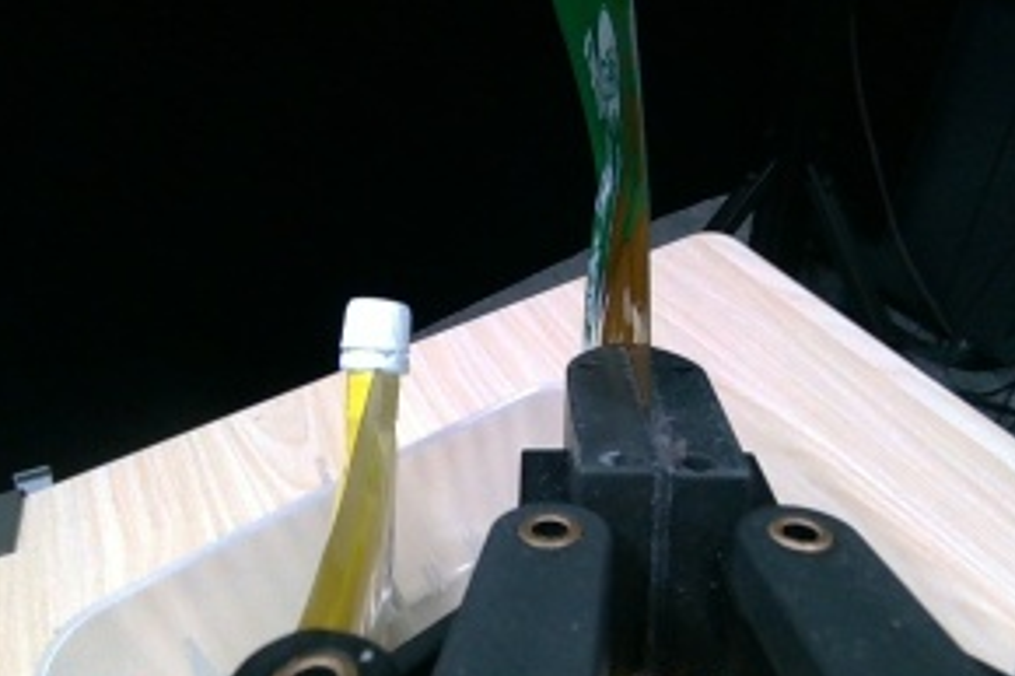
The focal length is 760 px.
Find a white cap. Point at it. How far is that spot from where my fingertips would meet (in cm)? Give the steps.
Where the fingertips would meet: at (613, 395), depth ≈ 11.2 cm
White cap: at (376, 323), depth ≈ 22.3 cm
Ahead = object depth - fingertip depth = 22.3 - 11.2 = 11.1 cm
Right of the fingertips ≈ -6.1 cm
Down from the fingertips ≈ -1.4 cm
Distance = √(ahead² + right² + down²) = √(11.1² + (-6.1)² + (-1.4)²) = 12.7 cm
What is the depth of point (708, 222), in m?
1.43
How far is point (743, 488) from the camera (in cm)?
7.7
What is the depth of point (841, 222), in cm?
141.4
